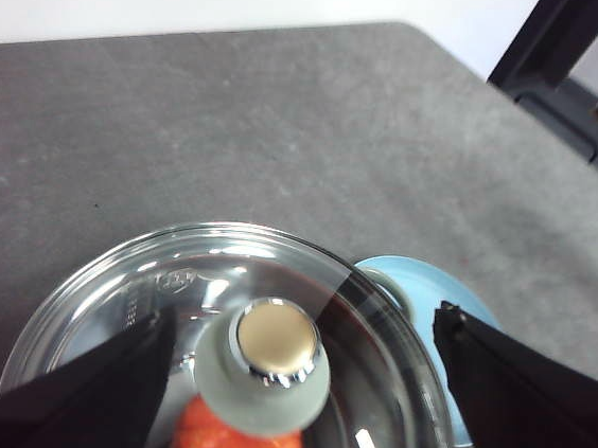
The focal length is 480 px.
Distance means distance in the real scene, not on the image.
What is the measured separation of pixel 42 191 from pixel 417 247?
0.42 meters

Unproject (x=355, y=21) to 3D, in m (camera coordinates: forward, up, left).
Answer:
(0.962, 0.405, -0.113)

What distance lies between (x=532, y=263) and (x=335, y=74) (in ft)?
1.40

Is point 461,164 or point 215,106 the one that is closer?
point 215,106

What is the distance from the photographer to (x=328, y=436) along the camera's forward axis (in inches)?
13.00

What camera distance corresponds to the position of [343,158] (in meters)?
0.66

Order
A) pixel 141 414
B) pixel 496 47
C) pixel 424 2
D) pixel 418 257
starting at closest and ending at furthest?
1. pixel 141 414
2. pixel 418 257
3. pixel 424 2
4. pixel 496 47

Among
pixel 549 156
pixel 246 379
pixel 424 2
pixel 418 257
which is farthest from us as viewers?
pixel 424 2

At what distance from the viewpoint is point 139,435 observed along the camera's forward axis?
0.11m

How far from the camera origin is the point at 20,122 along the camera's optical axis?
0.53 meters

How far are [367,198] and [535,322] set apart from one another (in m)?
0.25

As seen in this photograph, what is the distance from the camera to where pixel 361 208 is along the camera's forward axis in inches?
23.84

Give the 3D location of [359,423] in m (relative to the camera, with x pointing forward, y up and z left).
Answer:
(0.325, -0.134, -0.041)

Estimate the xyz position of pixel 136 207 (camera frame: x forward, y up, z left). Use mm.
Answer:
(497, 17, 167)

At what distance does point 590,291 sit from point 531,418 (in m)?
0.65

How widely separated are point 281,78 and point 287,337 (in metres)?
0.59

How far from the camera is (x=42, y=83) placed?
1.889 feet

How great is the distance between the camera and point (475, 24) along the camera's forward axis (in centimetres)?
119.8

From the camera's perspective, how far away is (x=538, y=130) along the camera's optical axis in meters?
0.90

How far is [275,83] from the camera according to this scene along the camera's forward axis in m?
0.73

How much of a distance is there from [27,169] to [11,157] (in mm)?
23

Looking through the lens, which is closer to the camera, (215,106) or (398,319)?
(398,319)

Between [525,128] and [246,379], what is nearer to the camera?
[246,379]
